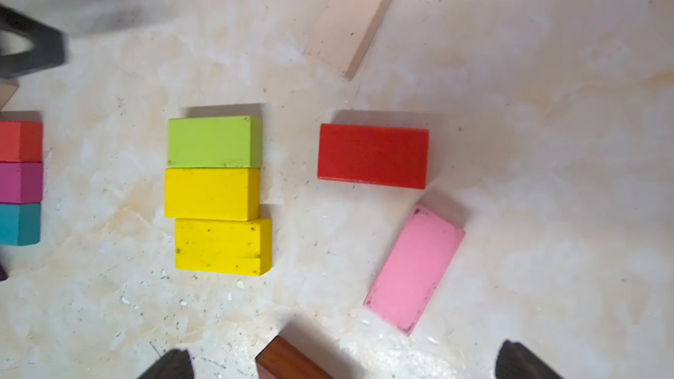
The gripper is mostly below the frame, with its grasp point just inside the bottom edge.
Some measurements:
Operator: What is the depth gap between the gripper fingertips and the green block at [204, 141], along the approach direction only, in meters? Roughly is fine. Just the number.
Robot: 0.13
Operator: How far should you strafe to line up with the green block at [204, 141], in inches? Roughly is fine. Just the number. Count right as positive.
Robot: -4
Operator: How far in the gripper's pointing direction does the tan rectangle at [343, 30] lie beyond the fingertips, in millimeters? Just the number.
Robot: 143
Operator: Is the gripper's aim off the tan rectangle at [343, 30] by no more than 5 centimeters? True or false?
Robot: False
